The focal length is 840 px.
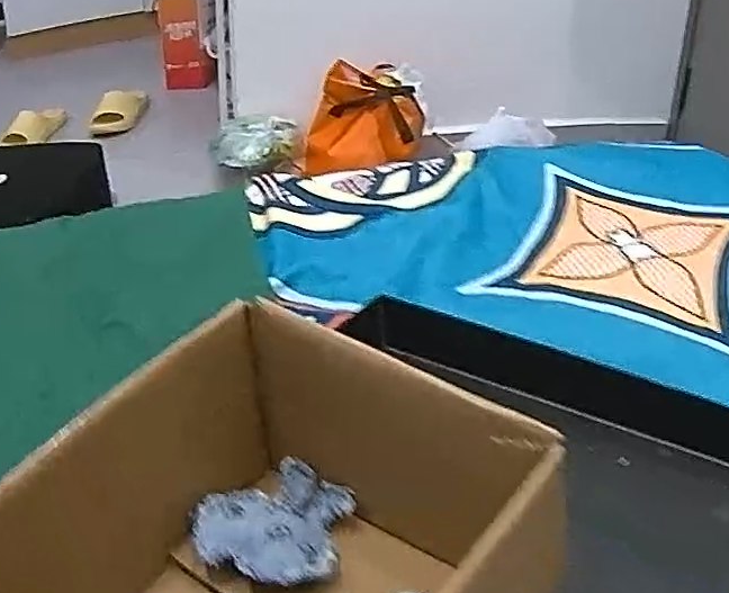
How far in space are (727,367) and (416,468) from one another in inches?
8.73

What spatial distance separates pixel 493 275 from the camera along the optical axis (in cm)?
53.9

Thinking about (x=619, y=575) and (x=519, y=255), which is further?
(x=519, y=255)

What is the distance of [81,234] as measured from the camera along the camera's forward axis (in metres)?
0.62

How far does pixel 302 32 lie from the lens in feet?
4.95

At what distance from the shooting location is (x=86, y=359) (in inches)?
19.76

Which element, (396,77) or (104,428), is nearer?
(104,428)

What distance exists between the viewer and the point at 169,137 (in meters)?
1.87

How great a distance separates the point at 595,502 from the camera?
367mm

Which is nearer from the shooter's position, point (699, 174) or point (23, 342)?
point (23, 342)

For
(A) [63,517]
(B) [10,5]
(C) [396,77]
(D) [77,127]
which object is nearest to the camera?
(A) [63,517]

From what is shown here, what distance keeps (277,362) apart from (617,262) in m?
0.28

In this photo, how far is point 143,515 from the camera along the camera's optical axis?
0.33 meters

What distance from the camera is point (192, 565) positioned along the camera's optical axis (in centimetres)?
34.0

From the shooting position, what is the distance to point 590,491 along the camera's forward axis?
37.3 centimetres

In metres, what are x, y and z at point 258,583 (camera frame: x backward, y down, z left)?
(-0.332, 0.115, 0.048)

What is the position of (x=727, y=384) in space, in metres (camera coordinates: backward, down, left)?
(-0.430, 0.046, -0.199)

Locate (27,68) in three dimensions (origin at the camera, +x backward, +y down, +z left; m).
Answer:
(-2.441, -0.727, 1.092)

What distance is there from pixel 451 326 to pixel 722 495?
16.8cm

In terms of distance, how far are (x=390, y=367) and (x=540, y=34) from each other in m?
1.40

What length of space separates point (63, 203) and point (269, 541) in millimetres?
1011

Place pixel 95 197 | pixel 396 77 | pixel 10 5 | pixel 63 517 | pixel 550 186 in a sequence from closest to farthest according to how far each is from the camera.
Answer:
pixel 63 517 → pixel 550 186 → pixel 95 197 → pixel 396 77 → pixel 10 5

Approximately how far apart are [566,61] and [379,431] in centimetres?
143.1
